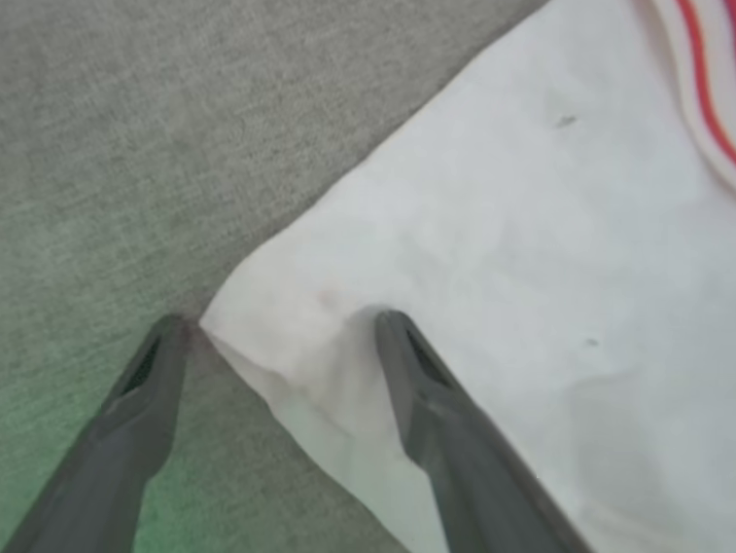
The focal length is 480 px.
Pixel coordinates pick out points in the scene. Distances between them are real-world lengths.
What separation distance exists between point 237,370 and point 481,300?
0.187 ft

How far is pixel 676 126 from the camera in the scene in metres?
0.14

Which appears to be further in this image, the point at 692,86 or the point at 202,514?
the point at 692,86

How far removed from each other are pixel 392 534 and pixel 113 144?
11.1 cm

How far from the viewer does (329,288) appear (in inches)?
4.21

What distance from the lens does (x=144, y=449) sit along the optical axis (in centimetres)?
7.3

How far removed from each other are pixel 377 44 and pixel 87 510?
4.66 inches

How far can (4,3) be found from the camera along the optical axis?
0.335 ft

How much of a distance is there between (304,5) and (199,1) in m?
0.03

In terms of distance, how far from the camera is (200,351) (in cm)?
10.4

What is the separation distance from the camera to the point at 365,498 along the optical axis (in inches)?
4.36

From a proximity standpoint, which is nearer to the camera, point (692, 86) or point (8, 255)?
point (8, 255)

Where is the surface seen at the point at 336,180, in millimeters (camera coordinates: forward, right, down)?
(116, -8, -23)

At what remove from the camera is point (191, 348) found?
0.10m

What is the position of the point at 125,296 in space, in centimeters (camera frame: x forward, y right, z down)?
(10.1, -5.5, 0.5)

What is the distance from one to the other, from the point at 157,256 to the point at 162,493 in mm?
52

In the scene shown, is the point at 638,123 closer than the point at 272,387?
No

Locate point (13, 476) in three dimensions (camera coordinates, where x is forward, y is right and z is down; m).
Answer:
(0.092, -0.076, 0.044)

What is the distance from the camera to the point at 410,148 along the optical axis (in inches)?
4.57

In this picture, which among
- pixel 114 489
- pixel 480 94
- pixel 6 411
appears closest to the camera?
pixel 114 489

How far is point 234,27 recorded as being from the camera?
11.5 cm

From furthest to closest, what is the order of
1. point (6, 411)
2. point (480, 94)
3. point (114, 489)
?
point (480, 94) → point (6, 411) → point (114, 489)
